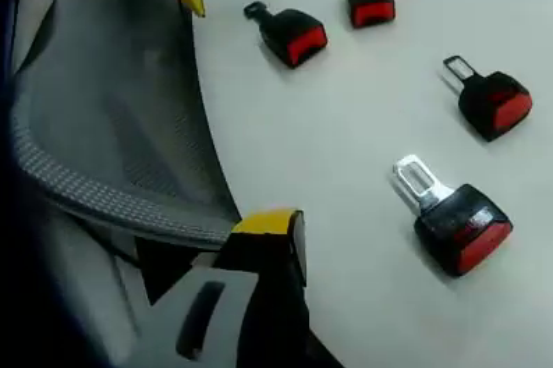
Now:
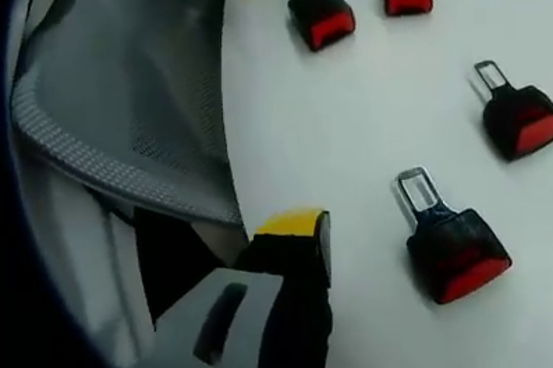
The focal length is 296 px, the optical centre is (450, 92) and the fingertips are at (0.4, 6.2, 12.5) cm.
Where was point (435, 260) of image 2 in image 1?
[442, 237]
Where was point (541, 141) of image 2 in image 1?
[515, 118]
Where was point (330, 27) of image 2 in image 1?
[304, 43]
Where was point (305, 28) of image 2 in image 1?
[281, 48]
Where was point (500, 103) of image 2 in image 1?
[472, 91]
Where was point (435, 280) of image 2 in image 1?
[446, 256]
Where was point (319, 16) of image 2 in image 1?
[294, 34]
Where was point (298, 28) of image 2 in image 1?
[273, 49]
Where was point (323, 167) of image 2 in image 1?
[317, 170]
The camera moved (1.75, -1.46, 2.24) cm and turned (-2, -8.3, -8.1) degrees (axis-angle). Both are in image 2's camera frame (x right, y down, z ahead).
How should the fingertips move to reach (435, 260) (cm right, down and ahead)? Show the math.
Same point in image 1: (442, 237)
Lens distortion: too large to triangulate
Depth ~ 15.0 cm
Right of the camera ~ -0.9 cm
Down from the camera ~ 9.6 cm
From the fingertips = (right, down, depth) - fingertips = (-0.9, 9.6, 15.0) - (0.4, 6.2, 12.5) = (-1.3, 3.4, 2.5) cm
Would closing now pinch that exact spot? no
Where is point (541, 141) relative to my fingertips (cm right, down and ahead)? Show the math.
Same point in image 1: (515, 118)
Lens distortion: too large to triangulate
Depth ~ 22.3 cm
Right of the camera ~ 7.1 cm
Down from the camera ~ 3.8 cm
From the fingertips = (right, down, depth) - fingertips = (7.1, 3.8, 22.3) - (0.4, 6.2, 12.5) = (6.7, -2.4, 9.8) cm
Would closing now pinch that exact spot? no
